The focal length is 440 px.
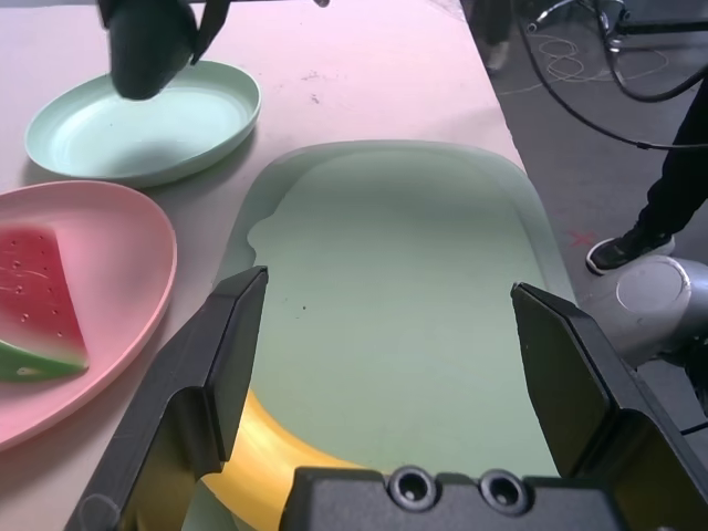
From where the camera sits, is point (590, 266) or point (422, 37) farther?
point (590, 266)

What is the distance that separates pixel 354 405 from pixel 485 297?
0.343 ft

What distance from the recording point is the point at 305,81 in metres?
0.461

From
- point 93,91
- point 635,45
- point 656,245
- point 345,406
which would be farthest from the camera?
point 635,45

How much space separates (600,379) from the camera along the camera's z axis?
0.272ft

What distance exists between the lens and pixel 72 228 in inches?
12.29

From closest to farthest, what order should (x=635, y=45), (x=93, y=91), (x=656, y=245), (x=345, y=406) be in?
(x=345, y=406), (x=93, y=91), (x=656, y=245), (x=635, y=45)

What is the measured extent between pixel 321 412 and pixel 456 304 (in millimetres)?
102

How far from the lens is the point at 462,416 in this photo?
21.9 cm

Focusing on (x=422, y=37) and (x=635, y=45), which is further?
(x=635, y=45)

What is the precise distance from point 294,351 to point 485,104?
30.1cm

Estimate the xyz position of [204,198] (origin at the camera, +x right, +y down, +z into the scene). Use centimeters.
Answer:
(-11.6, -5.4, 34.2)

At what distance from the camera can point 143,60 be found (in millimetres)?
293

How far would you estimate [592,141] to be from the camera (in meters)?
1.479

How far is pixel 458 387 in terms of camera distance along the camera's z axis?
229 mm

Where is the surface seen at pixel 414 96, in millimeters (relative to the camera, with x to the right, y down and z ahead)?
(60, -168, 429)

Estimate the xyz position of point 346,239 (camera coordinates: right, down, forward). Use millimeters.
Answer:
(-5, -20, 308)

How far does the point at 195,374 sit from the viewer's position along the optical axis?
8.0 cm

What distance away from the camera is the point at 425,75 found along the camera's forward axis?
1.492 ft

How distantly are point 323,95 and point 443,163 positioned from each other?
159mm

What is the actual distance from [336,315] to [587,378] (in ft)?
0.619

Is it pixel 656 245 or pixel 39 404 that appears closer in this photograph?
pixel 39 404

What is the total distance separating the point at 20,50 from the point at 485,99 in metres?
0.559
